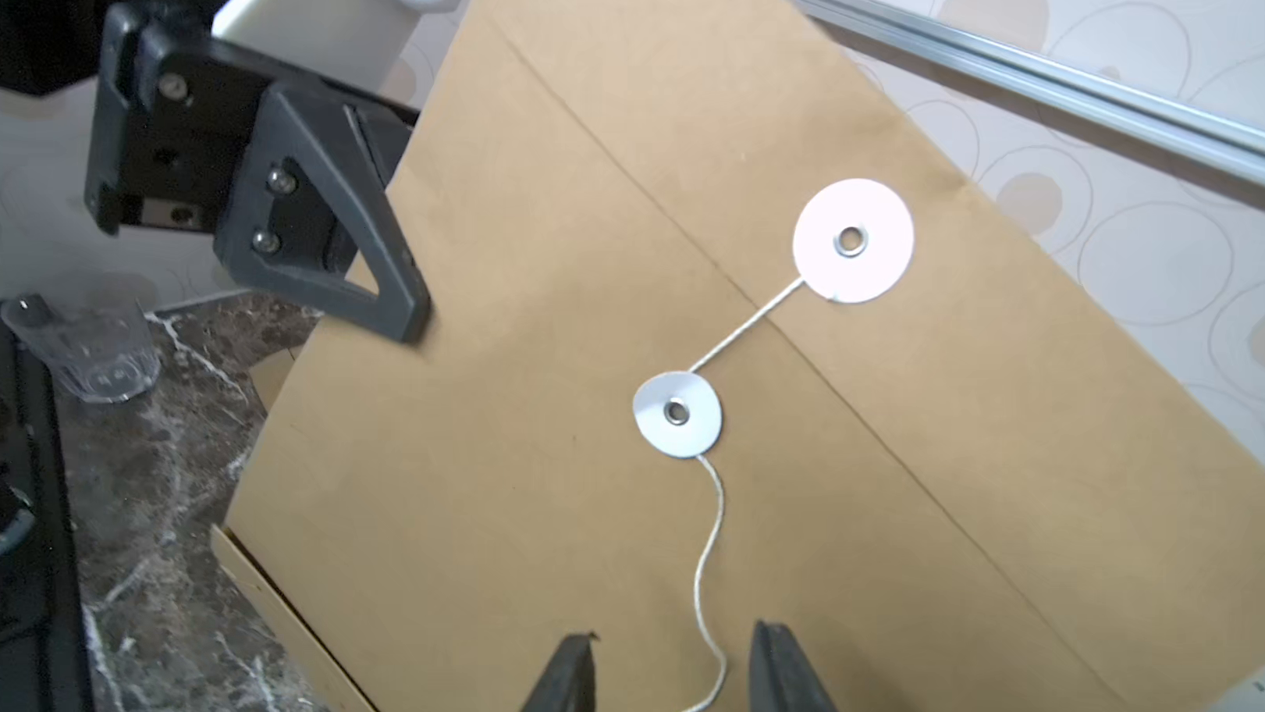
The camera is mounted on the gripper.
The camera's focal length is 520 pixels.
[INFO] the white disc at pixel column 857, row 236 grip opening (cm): 2.6
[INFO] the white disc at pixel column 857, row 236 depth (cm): 12.2
